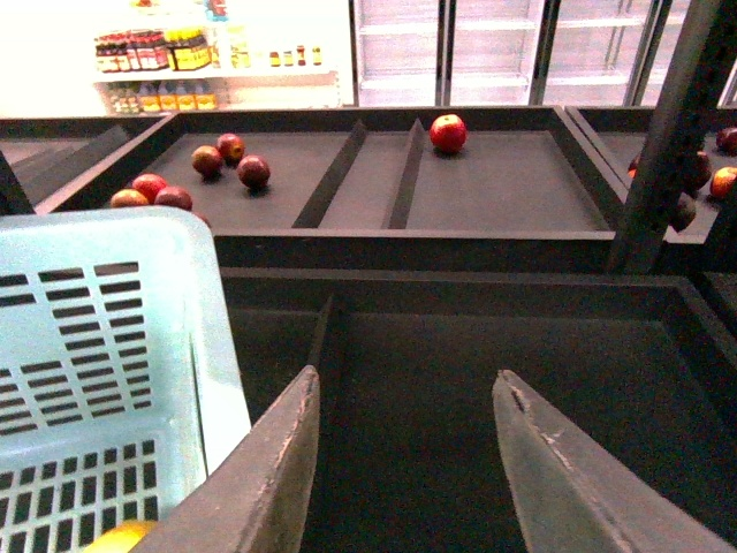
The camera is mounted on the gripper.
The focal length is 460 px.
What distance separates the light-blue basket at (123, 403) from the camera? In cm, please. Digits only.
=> 36.9
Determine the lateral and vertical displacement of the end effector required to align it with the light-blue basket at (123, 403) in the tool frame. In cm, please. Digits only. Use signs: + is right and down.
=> [-20.8, 20.1]
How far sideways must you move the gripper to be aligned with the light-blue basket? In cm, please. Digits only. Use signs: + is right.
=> -20.8
